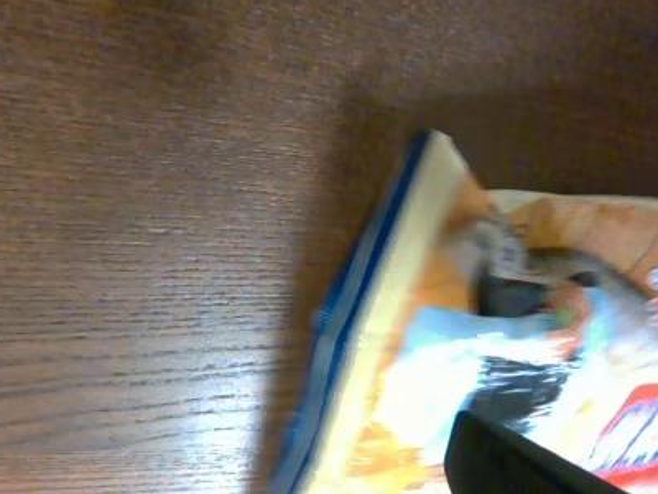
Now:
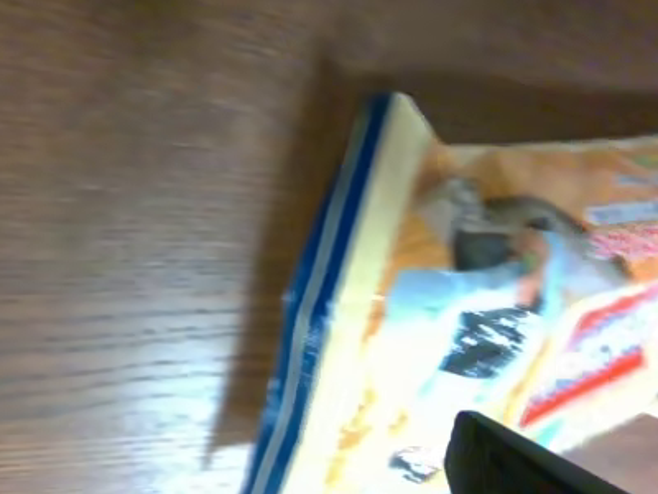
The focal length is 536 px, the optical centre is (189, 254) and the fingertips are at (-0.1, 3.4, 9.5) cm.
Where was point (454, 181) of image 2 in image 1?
[485, 225]
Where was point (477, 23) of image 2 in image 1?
[532, 60]
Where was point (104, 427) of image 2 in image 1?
[167, 459]
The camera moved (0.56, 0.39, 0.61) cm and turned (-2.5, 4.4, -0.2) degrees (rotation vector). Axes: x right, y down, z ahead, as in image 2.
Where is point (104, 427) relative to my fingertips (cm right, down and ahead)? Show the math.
Same point in image 1: (167, 459)
Lens distortion: small
Without the rotation = (167, 459) rotated by (2.5, -4.4, 0.2) degrees = (126, 434)
Parallax in x = 126 − 104 = 22 px
Pixels from centre = 126 − 189 = -63 px
Depth = (focal length × move right − pixels from centre × move ahead) ÷ parallax = (536 × 0.56 − (-63) × 0.61) ÷ 22 = (300.16 − (-38.43)) ÷ 22 = 338.59 ÷ 22 = 15.4 cm
Right of the camera = (x − centre x) × depth ÷ focal length = (104 − 189) × 15.4 ÷ 536 = -2.4 cm
Down from the camera = (y − centre y) × depth ÷ focal length = (427 − 254) × 15.4 ÷ 536 = 5.0 cm
Offset = (right, down, depth) − fingertips = (-2.4, 5.0, 15.4) − (-0.1, 3.4, 9.5) = (-2.3, 1.6, 5.9) cm
Would the fingertips close on that exact spot? no
